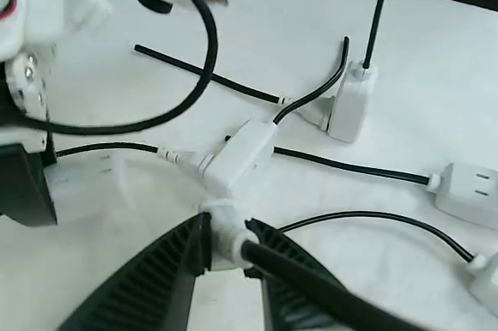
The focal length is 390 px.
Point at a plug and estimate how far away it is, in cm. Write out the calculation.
Pixel: (475, 194)
Opposite edges: (466, 221), (482, 167)
Size in pixels = sqrt((482 - 466)^2 + (221 - 167)^2) = 56 px
True size ≈ 3.4 cm
Distance from the camera = focal length * true size / size in pixels = 390 * 3.4 / 56 = 23.7 cm
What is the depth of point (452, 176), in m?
0.235
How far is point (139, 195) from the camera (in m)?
0.249
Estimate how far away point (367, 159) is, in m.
0.259
